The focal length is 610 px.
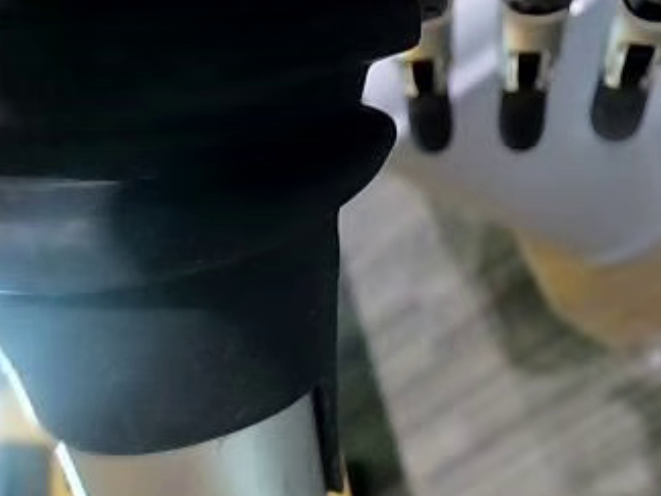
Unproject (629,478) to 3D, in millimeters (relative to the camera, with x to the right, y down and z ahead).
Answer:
(271, 212, 532)

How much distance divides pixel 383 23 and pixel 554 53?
0.332 ft

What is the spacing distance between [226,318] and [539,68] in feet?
0.390

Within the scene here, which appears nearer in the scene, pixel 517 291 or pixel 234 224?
pixel 234 224

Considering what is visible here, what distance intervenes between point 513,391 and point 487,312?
0.301 feet

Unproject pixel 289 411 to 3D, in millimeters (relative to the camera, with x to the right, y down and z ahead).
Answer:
(-5, 20, 79)

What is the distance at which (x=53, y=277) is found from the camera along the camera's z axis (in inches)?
2.38

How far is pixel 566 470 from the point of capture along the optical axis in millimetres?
568

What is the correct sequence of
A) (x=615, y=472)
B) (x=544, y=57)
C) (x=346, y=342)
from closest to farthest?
1. (x=544, y=57)
2. (x=615, y=472)
3. (x=346, y=342)

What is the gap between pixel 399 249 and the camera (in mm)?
768

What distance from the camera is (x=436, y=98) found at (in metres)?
0.154

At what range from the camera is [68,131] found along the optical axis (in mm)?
55

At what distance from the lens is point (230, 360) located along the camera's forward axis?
0.071 metres

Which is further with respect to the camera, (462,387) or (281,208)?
(462,387)

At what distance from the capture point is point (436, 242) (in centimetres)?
73.6

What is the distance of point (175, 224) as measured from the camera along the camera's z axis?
0.059 metres

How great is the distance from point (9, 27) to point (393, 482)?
0.687 meters

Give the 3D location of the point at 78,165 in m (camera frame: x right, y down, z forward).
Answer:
(-0.021, -0.007, 0.057)

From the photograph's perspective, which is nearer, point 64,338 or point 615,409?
point 64,338

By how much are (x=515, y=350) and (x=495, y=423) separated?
78 mm

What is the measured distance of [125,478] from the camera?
0.078 metres

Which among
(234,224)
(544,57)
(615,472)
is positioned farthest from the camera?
(615,472)

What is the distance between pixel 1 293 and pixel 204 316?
19 mm
